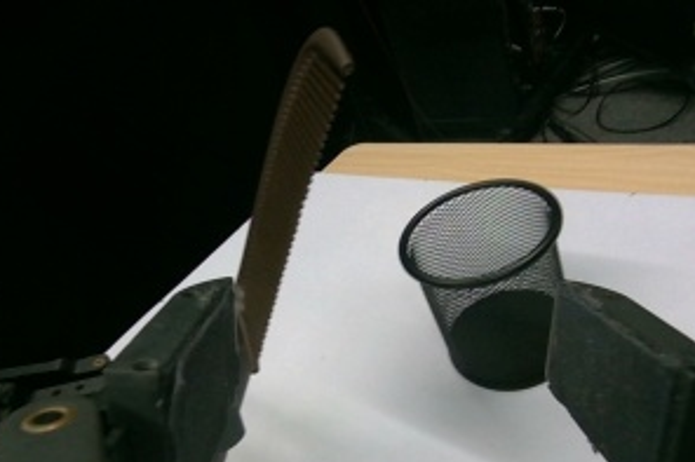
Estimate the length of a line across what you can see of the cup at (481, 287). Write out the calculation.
Actual span ≈ 12.6 cm
Opposite edges: (481, 181), (481, 385)
Apparent span = 385 - 181 = 204 px
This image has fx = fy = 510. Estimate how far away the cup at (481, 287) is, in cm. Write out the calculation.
Distance = focal length · actual span / apparent span = 510 · 12.6 / 204 = 31.5 cm
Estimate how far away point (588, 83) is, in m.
1.789
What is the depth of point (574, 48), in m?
1.773
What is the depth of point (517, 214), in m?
0.299
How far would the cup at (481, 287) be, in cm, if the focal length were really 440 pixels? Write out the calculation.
Distance = focal length · actual span / apparent span = 440 · 12.6 / 204 = 27.2 cm
